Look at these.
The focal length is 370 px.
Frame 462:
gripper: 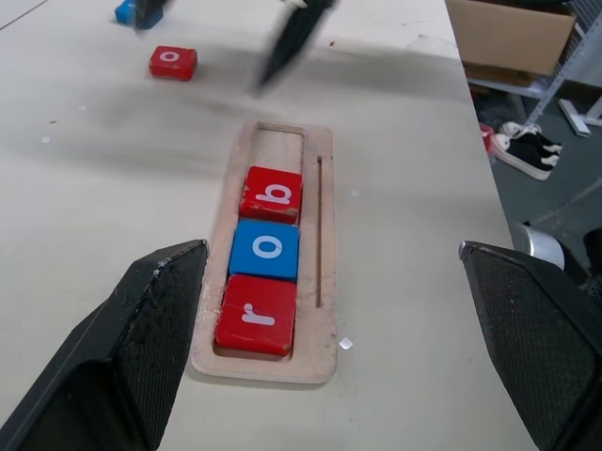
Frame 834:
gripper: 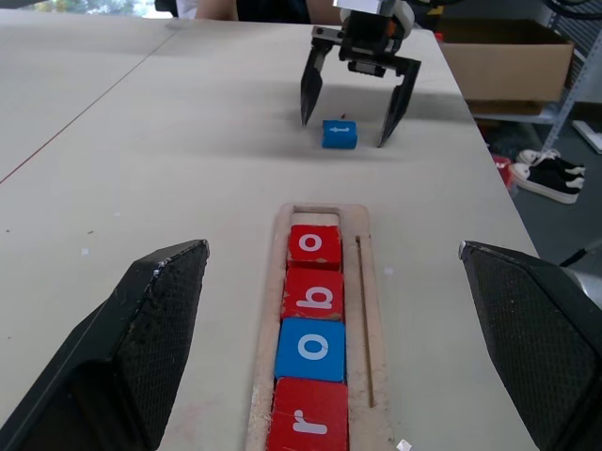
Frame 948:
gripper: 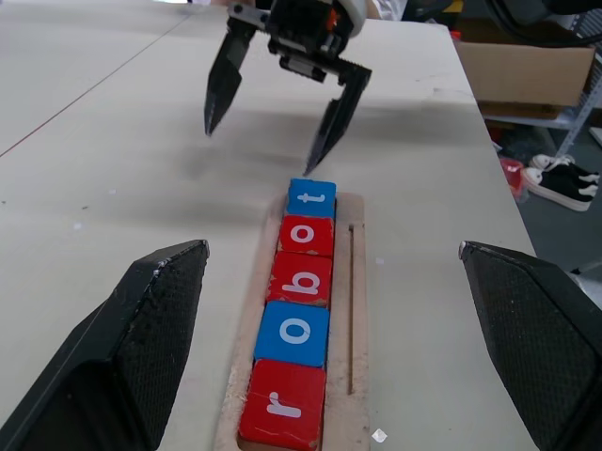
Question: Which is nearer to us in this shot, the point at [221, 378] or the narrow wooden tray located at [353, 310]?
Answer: the point at [221, 378]

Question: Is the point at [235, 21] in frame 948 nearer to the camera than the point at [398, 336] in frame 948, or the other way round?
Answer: the point at [398, 336] in frame 948

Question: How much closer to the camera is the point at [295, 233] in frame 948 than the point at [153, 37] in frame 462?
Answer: 0.096 meters

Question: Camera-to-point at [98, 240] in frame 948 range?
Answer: 0.223 meters

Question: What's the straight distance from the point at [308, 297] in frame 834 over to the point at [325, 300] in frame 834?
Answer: 0.009 meters

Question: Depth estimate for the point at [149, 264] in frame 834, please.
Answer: 0.075 meters

